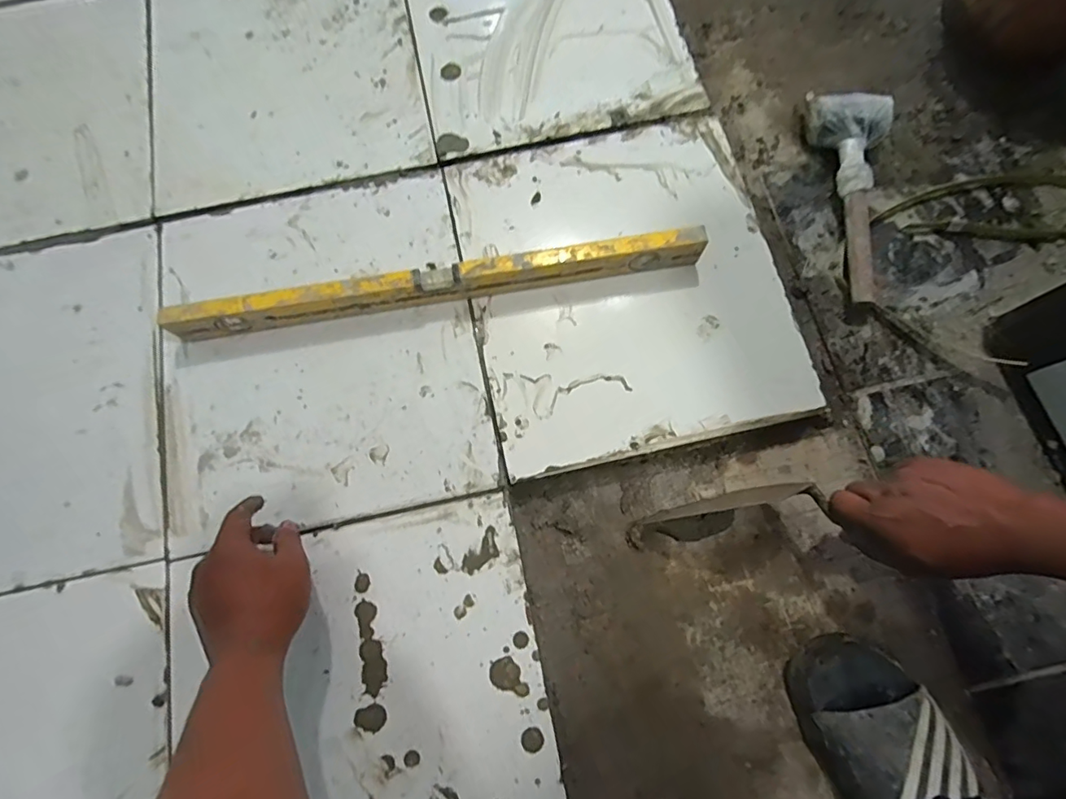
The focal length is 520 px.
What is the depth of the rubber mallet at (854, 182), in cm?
62.3
